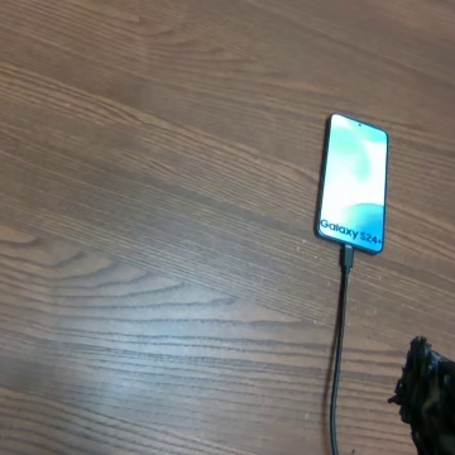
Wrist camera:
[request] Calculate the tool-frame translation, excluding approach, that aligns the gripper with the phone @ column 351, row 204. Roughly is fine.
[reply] Right 18 cm, down 10 cm.
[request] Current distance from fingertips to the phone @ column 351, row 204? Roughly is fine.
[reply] About 39 cm.
